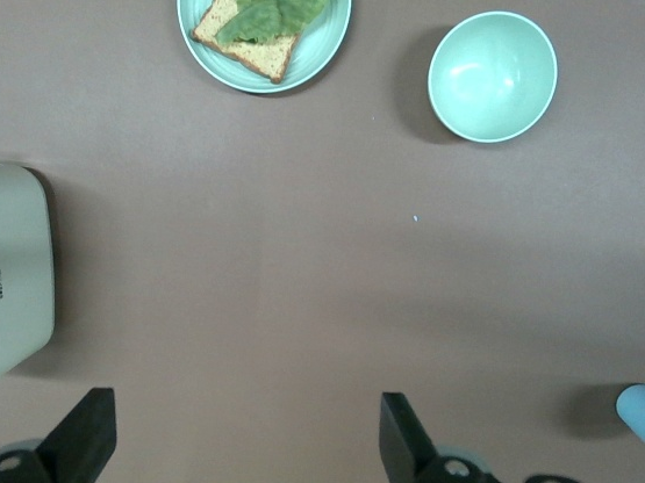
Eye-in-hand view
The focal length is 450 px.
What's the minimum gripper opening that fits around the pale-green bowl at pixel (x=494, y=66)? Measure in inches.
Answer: 5.1 inches.
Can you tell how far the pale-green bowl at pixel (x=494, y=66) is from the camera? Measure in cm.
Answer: 51.0 centimetres.
